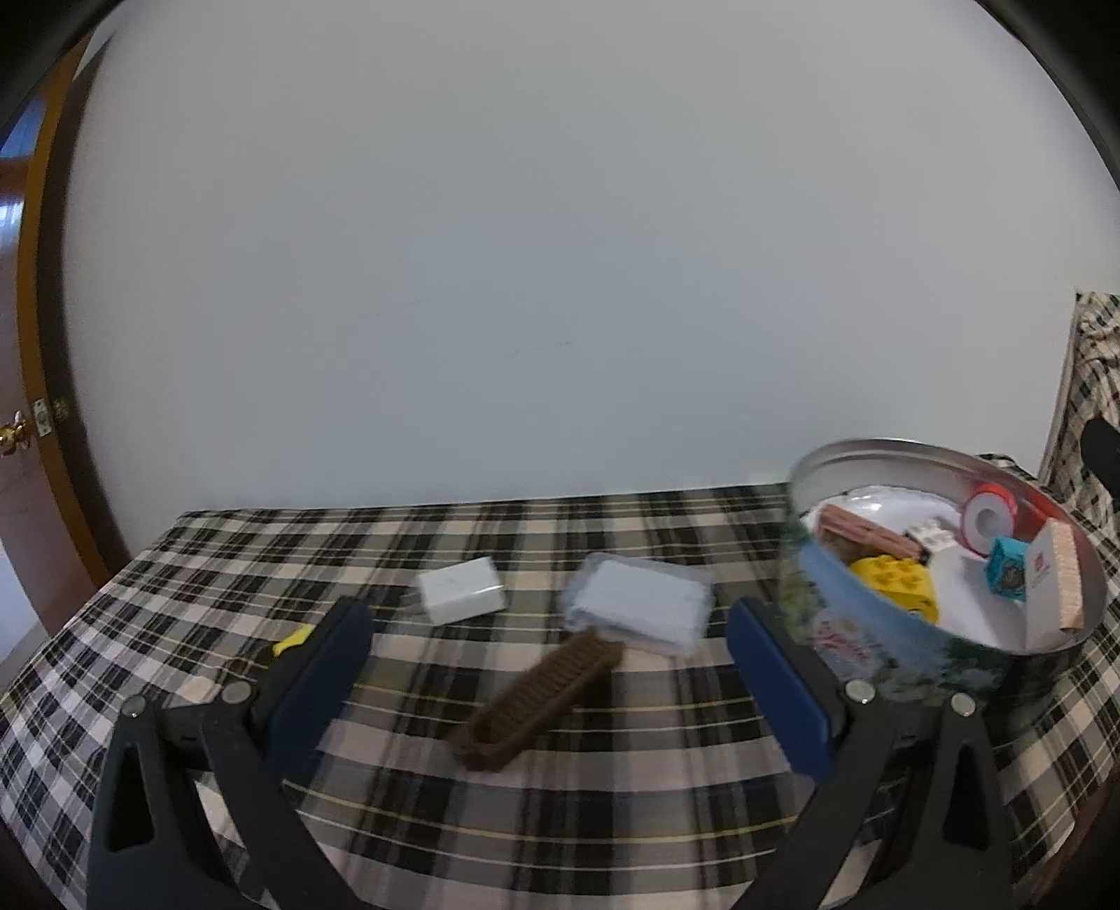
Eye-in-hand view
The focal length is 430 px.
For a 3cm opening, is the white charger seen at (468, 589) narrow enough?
No
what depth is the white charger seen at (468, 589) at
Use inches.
9.8in
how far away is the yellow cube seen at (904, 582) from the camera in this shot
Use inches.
6.3in
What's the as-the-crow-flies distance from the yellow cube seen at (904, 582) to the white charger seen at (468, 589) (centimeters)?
25.0cm
